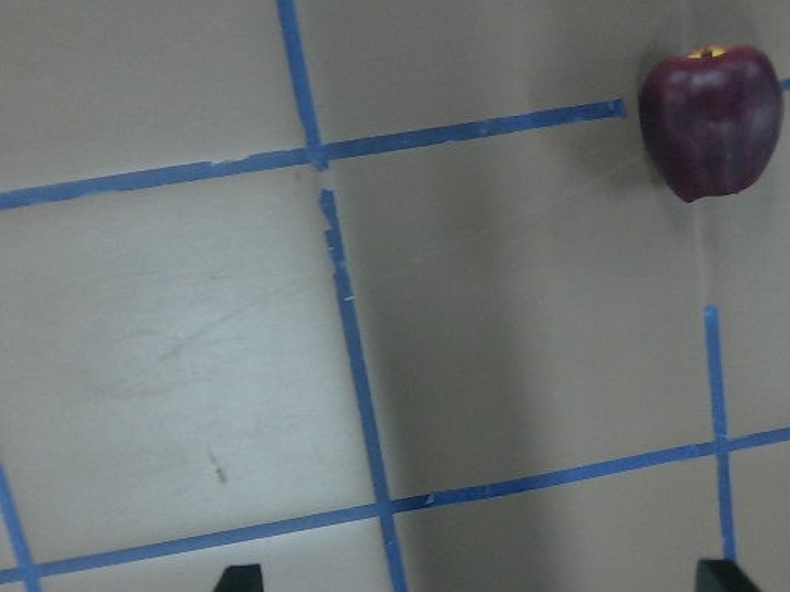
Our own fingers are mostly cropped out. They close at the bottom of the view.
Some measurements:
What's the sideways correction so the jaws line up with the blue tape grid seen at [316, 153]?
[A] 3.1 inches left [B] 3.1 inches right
A
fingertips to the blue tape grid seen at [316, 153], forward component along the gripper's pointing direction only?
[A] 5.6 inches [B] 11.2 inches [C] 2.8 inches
B
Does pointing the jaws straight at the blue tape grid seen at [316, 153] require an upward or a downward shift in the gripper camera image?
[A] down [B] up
B
